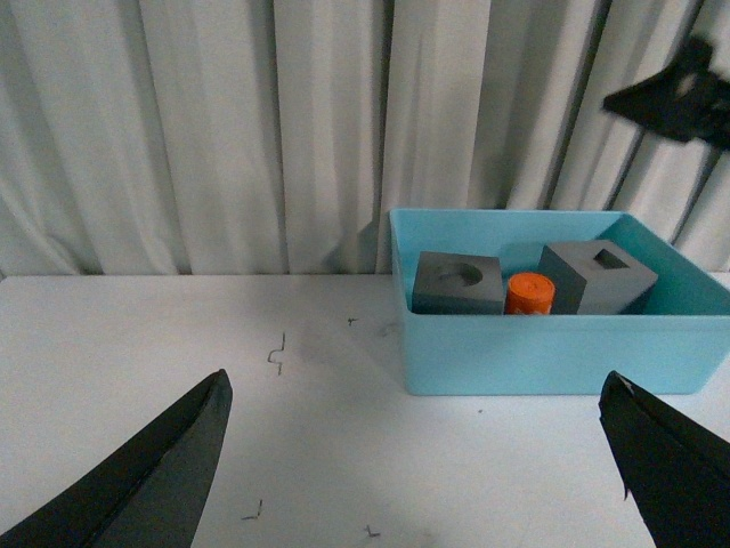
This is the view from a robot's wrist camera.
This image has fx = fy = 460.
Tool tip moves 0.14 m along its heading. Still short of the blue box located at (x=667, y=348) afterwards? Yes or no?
Yes
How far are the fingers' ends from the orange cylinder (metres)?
Around 0.383 m
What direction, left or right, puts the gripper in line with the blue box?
Right
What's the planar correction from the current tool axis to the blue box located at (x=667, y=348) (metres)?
Right by 0.266 m, down by 0.188 m
